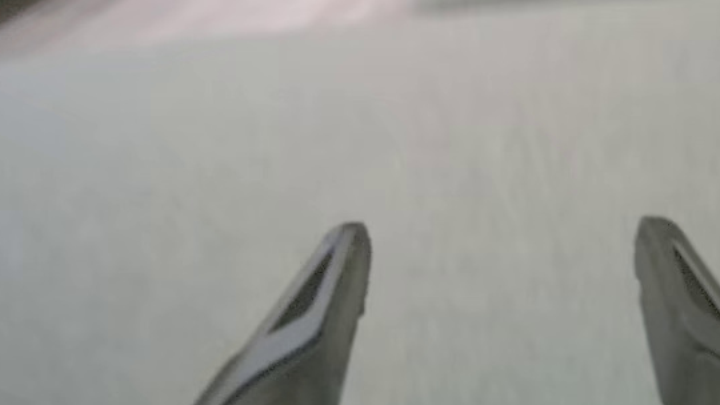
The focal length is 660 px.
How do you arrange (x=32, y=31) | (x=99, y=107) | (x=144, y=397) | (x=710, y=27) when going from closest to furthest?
1. (x=144, y=397)
2. (x=710, y=27)
3. (x=99, y=107)
4. (x=32, y=31)

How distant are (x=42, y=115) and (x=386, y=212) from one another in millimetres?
276

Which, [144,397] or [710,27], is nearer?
[144,397]

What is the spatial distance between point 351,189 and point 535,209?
7.5 centimetres

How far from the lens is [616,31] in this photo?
30.9 centimetres

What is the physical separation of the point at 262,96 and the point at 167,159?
59mm

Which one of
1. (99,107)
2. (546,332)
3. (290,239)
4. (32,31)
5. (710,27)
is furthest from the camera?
(32,31)

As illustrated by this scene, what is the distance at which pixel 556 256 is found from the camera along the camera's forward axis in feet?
0.651

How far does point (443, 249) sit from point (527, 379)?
0.192 ft

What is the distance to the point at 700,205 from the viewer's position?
19.4 centimetres

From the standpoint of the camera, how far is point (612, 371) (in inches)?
6.44

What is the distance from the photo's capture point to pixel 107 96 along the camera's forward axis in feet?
1.395

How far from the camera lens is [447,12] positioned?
57.3 centimetres

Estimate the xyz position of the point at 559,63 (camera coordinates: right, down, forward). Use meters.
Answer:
(0.093, -0.066, 0.297)

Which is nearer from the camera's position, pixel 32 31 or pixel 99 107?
pixel 99 107

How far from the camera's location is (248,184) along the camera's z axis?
0.286 meters

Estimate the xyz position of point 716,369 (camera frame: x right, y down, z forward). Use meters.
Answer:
(0.042, 0.020, 0.072)

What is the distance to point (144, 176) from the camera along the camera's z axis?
0.320 metres

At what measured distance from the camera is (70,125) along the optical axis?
1.310 feet

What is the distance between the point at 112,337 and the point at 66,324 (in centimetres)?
2.4

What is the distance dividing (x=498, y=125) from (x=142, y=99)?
0.227m

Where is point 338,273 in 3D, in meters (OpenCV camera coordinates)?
(-0.003, 0.010, 0.097)
